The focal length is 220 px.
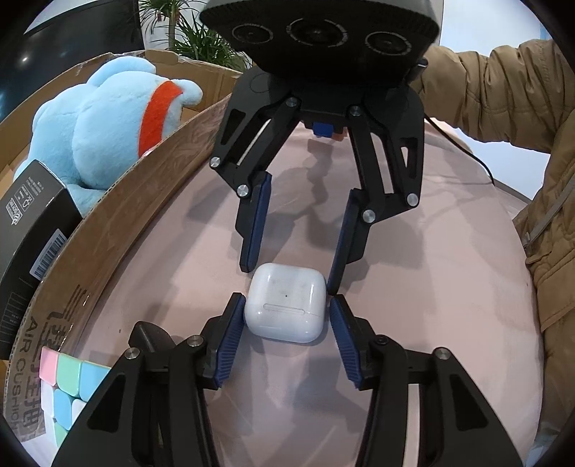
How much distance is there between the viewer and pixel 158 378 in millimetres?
57

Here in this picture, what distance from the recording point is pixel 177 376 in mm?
52
